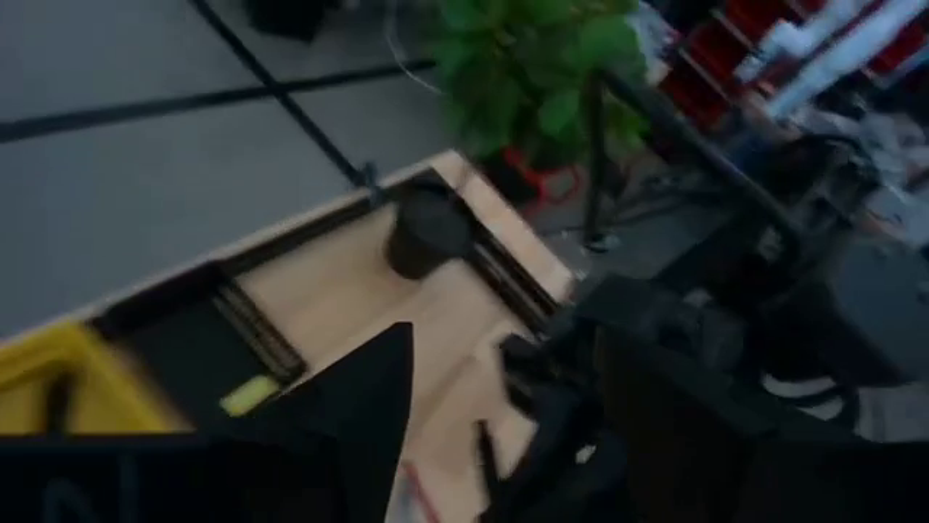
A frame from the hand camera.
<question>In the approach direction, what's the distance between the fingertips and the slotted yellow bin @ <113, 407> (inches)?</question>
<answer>9.1 inches ahead.</answer>
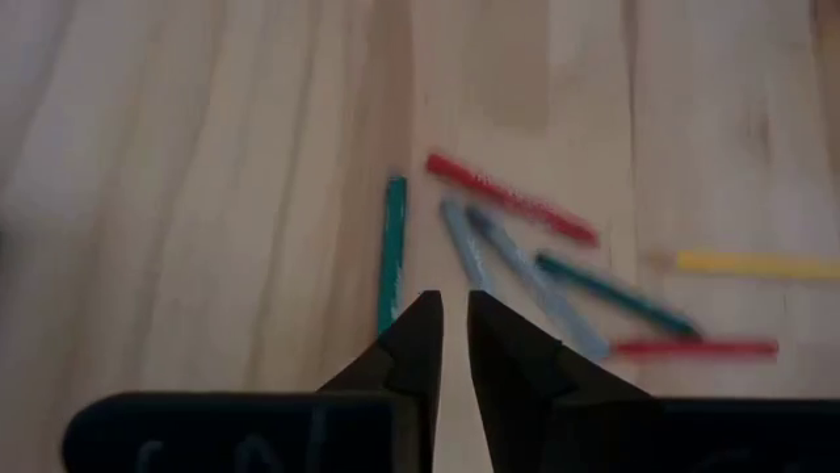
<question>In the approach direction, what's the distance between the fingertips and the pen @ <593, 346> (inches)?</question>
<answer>2.4 inches ahead.</answer>
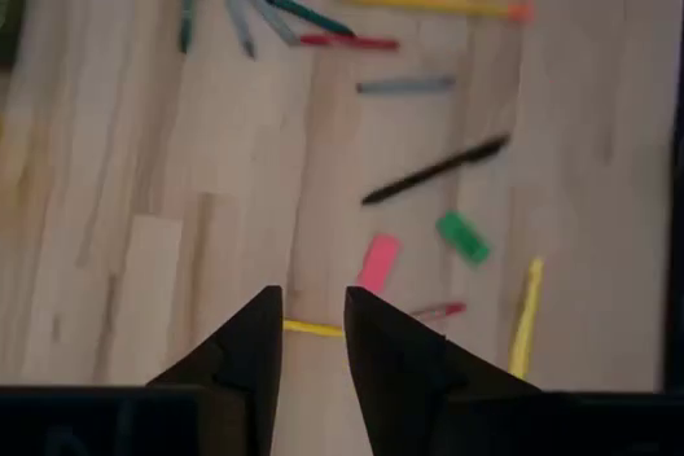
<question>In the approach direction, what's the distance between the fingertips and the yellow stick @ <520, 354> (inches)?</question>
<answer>8.0 inches ahead.</answer>
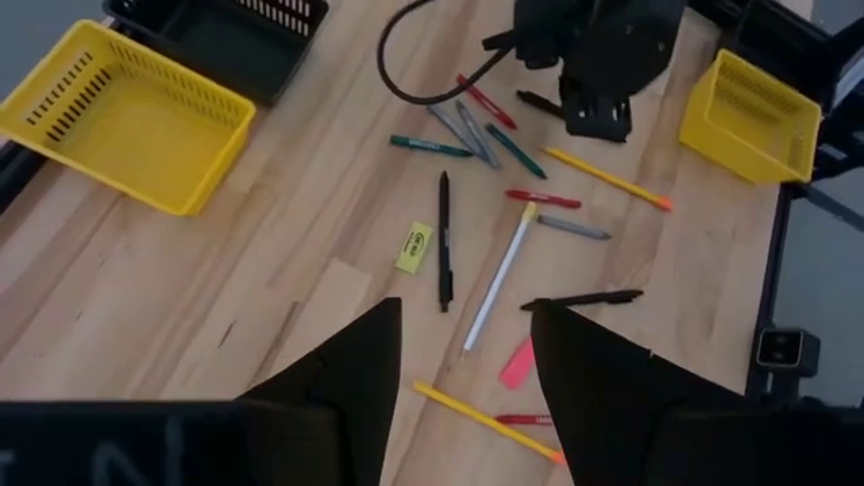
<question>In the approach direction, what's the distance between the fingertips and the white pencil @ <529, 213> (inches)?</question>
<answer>13.9 inches ahead.</answer>
